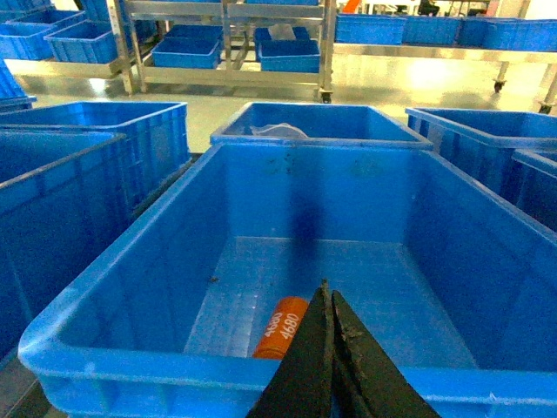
In the actual world, the surface at (33, 271) is how far from the surface at (165, 392)? I need it in cm. Use a full sentence. -> distance from the surface at (33, 271) to the surface at (165, 392) is roughly 31.1 centimetres
Range to the surface at (77, 380)? I need it in cm. Use a full sentence. -> The surface at (77, 380) sits 14.9 centimetres from the camera.
Could you check if the surface at (165, 392) is closer to the camera than 22 centimetres? Yes or no? -> Yes.
What's the depth to the surface at (172, 163)? I need it in cm. Use a full sentence. -> Relative to the camera, the surface at (172, 163) sits at a depth of 87.2 centimetres.
Relative to the surface at (39, 181), how far back does the surface at (521, 120) sit? I need it in cm. Use a full sentence. -> Along the optical axis, the surface at (521, 120) is offset behind the surface at (39, 181) by 57.9 centimetres.
Need depth of the surface at (33, 271) from the camera. I need it in cm. Use a full sentence. -> The surface at (33, 271) lies at roughly 36.5 centimetres from the camera.
What's the depth to the surface at (327, 238)? I need it in cm. Use a full sentence. -> The surface at (327, 238) appears at a camera distance of 57.4 centimetres.
